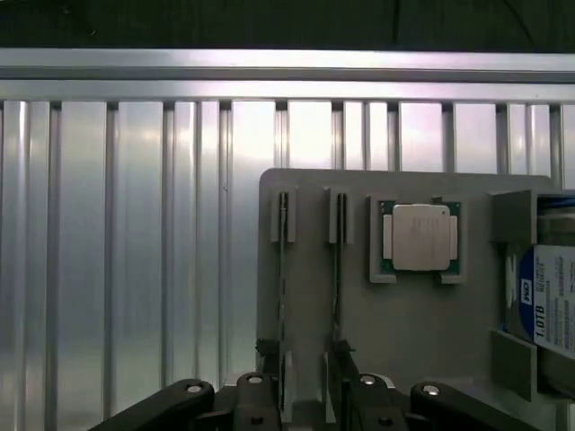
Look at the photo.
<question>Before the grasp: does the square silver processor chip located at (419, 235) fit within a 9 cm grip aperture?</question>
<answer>yes</answer>
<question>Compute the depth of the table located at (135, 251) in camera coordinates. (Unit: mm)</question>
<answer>243 mm</answer>
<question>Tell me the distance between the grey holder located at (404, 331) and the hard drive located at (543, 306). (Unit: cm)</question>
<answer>8.2 cm</answer>
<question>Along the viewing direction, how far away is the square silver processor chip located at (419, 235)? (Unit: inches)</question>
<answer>9.0 in</answer>
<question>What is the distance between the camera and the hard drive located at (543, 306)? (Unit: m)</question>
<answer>0.202 m</answer>
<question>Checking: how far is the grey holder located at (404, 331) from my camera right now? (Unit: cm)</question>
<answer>23.9 cm</answer>
